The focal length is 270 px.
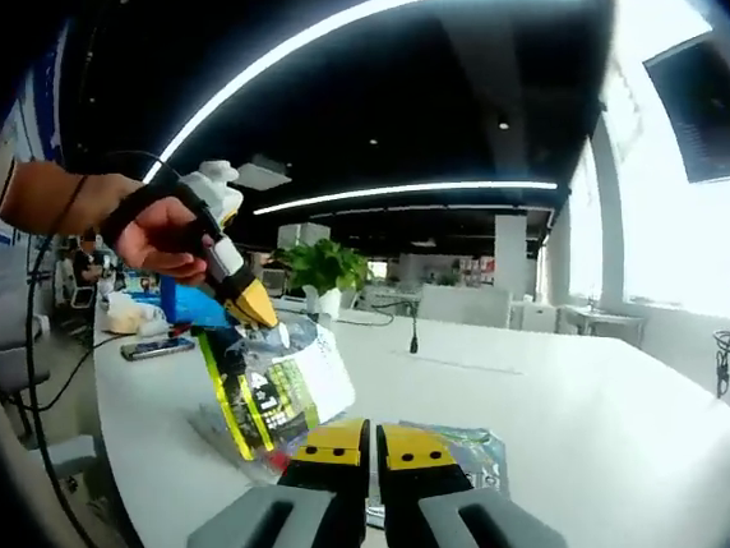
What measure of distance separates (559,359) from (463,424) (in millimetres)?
426

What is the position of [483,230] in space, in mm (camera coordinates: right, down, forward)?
(2274, -869, 4853)

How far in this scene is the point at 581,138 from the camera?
212.5cm

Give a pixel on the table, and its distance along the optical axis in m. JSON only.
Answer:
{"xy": [573, 397], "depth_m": 0.291}

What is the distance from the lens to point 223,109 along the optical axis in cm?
242.7

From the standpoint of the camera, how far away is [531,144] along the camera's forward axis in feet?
8.53

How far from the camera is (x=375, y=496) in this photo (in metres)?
0.15

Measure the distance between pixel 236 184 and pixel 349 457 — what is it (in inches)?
193.90

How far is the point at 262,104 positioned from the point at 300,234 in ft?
10.29

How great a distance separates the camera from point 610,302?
153.0 centimetres

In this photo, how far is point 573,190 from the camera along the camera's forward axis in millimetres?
3086

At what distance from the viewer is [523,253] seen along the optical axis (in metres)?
4.60

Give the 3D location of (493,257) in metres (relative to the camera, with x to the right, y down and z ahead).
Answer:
(2.408, -0.339, 4.694)

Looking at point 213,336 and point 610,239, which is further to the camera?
point 610,239

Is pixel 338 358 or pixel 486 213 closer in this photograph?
pixel 338 358

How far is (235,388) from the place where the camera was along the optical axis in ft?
0.61

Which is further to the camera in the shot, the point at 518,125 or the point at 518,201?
the point at 518,201

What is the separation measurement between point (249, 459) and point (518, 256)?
17.848 ft
